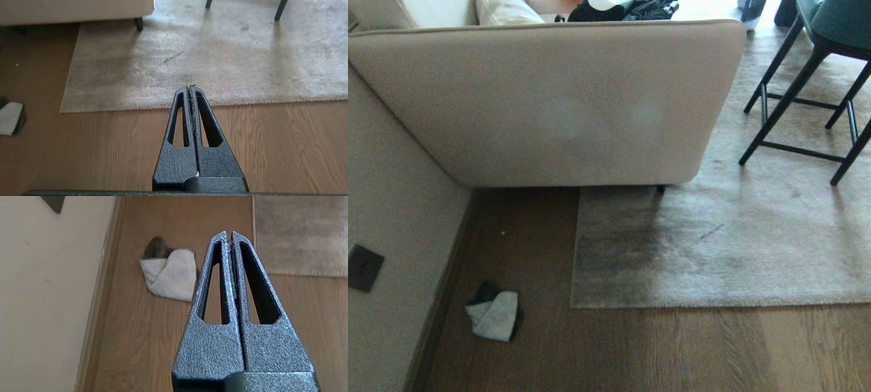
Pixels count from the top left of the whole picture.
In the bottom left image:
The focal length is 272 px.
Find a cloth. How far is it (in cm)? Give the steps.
Pixel: (170, 274)
Endpoints: (162, 296), (173, 248)
Size in the image = sqrt((173 - 162)**2 + (296 - 248)**2) = 49 px
Actual size ~ 13.9 cm
Distance from the camera = focal length * actual size / size in the image = 272 * 13.9 / 49 = 77.2 cm
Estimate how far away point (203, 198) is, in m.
0.875
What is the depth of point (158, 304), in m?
0.738
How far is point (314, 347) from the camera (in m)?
0.707
